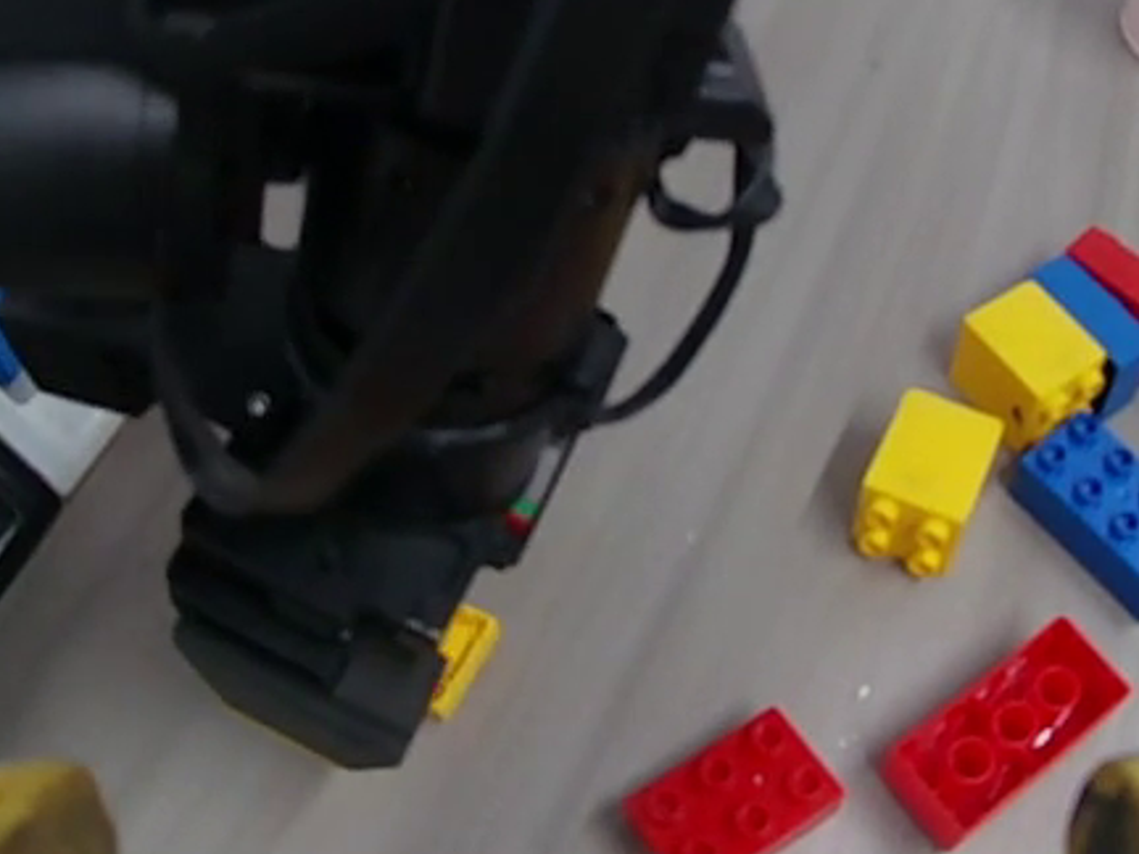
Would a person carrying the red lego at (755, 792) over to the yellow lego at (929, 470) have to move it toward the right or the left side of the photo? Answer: right
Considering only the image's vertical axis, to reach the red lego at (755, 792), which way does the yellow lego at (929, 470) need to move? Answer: down
